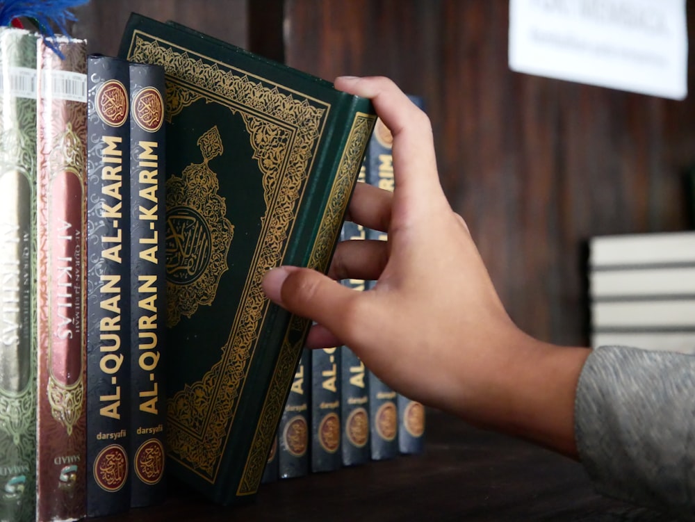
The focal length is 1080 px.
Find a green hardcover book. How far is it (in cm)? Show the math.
Pixel: (234, 233)
Opposite edges: (224, 501), (251, 56)
Span in the image = sqrt((251 - 224)^2 + (501 - 56)^2) = 446 px
Physical span: about 21.2 cm
Depth = focal length * physical span / span in the image = 1080 * 21.2 / 446 = 51.3 cm
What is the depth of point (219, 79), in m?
0.532
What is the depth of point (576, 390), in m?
0.431
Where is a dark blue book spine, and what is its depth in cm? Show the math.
Pixel: (106, 285)
Opposite edges: (106, 59), (106, 514)
Span in the image = 514 - 59 = 455 px
Physical span: about 21.0 cm
Depth = focal length * physical span / span in the image = 1080 * 21.0 / 455 = 49.8 cm
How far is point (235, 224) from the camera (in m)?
0.521
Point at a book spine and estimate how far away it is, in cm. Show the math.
Pixel: (147, 286)
Opposite edges: (147, 67), (147, 504)
Span in the image = 504 - 67 = 437 px
Physical span: about 20.8 cm
Depth = focal length * physical span / span in the image = 1080 * 20.8 / 437 = 51.4 cm
